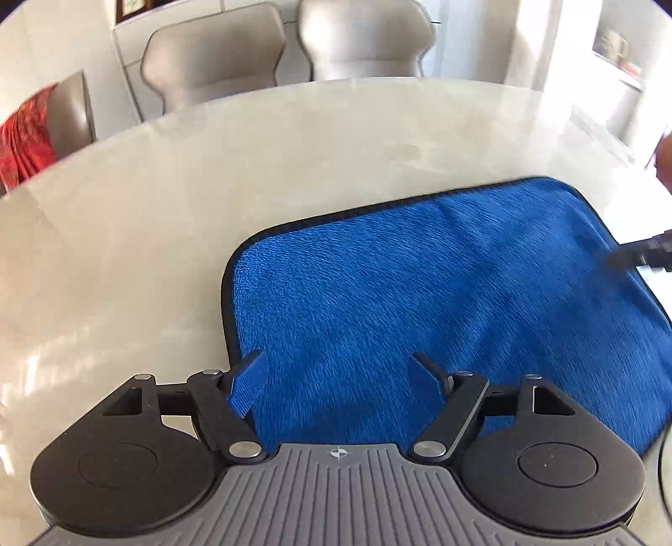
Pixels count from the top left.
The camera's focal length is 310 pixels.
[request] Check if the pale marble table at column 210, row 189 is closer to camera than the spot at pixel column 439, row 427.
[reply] no
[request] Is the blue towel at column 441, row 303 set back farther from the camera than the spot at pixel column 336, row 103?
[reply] no
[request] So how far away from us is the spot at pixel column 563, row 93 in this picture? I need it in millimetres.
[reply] 914 mm
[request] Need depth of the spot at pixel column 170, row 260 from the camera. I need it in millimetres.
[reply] 234 mm
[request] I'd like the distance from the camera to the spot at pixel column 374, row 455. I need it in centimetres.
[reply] 5.9 cm
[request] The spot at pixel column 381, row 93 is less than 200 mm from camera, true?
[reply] no
